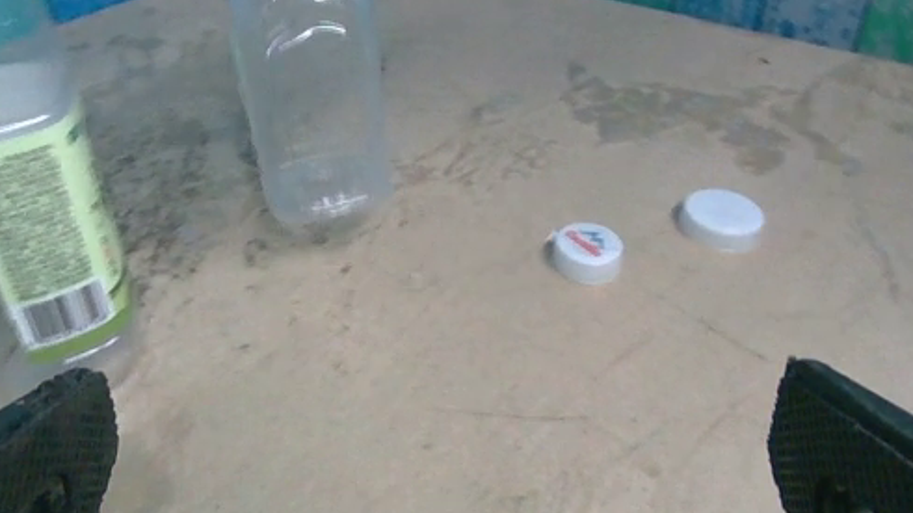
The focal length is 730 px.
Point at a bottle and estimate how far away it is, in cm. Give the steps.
Location: (304, 13)
Endpoints: (234, 57), (376, 37)
Size in the image = √((376 - 234)² + (57 - 37)²) = 143 px
Physical size ≈ 5.8 cm
Depth = focal length × physical size / size in the image = 730 × 5.8 / 143 = 29.6 cm
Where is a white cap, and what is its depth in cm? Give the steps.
Location: (720, 218)
Endpoints: (681, 206), (759, 232)
Size in the image = √((759 - 681)² + (232 - 206)²) = 82 px
Physical size ≈ 3.9 cm
Depth = focal length × physical size / size in the image = 730 × 3.9 / 82 = 34.7 cm
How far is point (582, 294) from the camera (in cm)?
33.2
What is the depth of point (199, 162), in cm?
42.3
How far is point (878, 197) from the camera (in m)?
0.400
